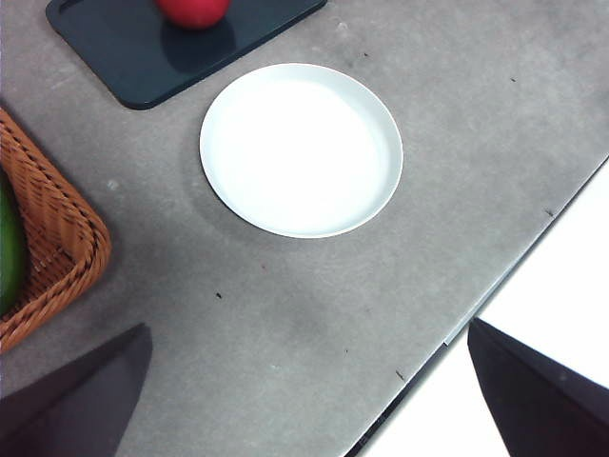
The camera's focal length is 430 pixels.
Need the left-right offset of the wicker basket @ (68, 238) wrt the fingertips. Answer in centimeters. Number only. Use signs: + is right. Answer: -18.3
Is the plate @ (303, 157) less than 72 centimeters from the gripper's fingertips? Answer: Yes.
Tell me the along-axis distance from the gripper's tips to the wicker basket @ (68, 238). Answer in centimeters. Number only. Answer: 19.8
